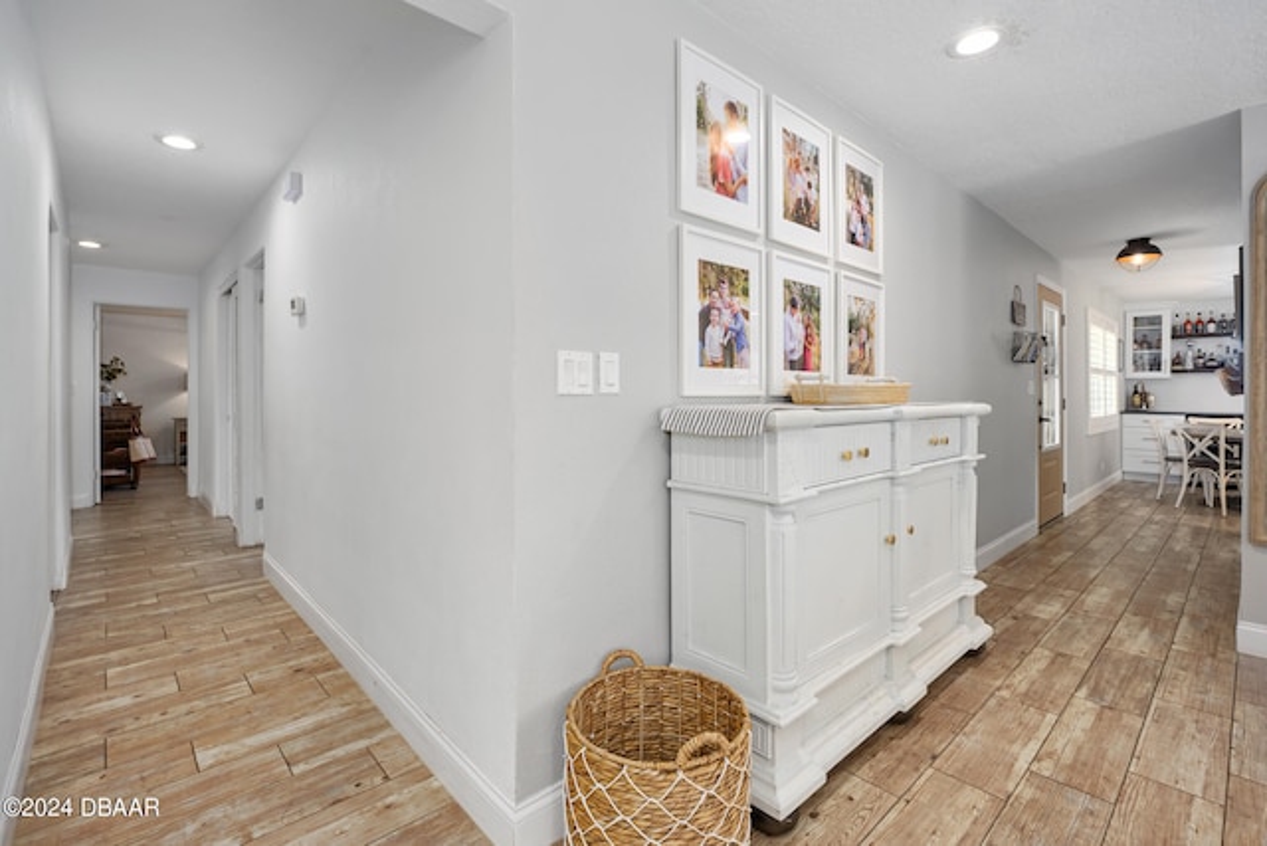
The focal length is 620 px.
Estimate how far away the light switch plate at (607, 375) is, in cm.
168.8
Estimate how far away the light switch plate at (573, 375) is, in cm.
161.8
